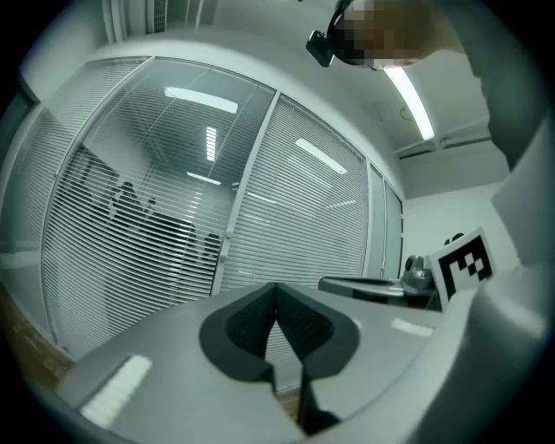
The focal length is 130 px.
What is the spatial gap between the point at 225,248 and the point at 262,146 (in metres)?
0.563

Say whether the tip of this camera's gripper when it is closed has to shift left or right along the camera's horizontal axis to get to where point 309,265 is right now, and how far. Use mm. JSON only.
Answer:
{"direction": "right", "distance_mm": 173}

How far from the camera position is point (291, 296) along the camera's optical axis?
8.5 cm

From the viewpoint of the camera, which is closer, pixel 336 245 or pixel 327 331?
pixel 327 331

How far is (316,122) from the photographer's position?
35.08 inches

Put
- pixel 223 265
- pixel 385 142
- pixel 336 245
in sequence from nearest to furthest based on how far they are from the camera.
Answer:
pixel 223 265, pixel 336 245, pixel 385 142

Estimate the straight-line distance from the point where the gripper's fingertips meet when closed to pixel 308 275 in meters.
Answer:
0.673

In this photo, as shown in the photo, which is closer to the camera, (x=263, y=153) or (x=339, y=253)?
(x=263, y=153)

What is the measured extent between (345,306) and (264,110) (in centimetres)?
101.0

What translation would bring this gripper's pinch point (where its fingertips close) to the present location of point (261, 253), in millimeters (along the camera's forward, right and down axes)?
(499, -85, 101)

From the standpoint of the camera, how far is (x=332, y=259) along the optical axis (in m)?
0.802

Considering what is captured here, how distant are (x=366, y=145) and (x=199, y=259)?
6.055 ft

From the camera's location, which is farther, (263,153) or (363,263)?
(363,263)

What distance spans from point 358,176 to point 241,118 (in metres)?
1.060

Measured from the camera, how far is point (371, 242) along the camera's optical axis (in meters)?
1.029

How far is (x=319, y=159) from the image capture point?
844 mm

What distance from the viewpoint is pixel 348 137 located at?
3.383 ft

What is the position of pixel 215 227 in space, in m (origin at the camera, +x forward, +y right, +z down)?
(0.535, -0.269, 0.027)

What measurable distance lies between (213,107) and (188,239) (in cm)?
72.7

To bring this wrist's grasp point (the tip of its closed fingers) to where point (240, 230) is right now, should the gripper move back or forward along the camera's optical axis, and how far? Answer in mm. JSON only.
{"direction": "forward", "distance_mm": 465}

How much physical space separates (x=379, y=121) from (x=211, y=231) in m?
2.615

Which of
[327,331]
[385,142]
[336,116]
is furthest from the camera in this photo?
[385,142]

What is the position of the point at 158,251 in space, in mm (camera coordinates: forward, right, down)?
(412, -480, 123)

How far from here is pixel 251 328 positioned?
0.230ft

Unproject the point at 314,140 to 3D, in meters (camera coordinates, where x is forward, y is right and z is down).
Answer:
(0.850, 0.268, -0.597)

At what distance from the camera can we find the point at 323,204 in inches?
31.74

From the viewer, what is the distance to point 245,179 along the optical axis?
60.0cm
